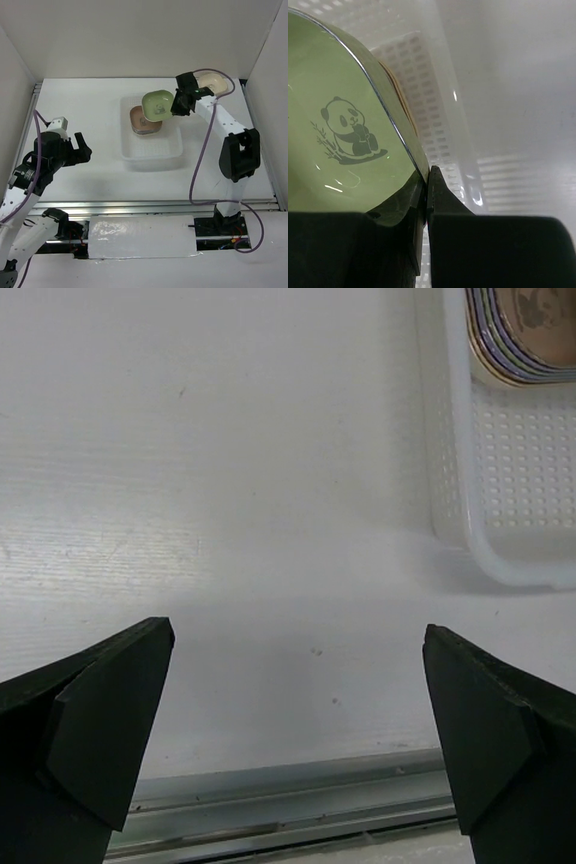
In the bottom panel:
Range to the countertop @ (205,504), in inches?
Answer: 13.4
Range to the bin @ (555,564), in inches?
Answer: 11.4
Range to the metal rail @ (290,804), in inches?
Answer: 13.8
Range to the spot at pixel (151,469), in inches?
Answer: 13.1
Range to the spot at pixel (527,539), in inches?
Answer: 15.5
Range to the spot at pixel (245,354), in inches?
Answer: 13.8
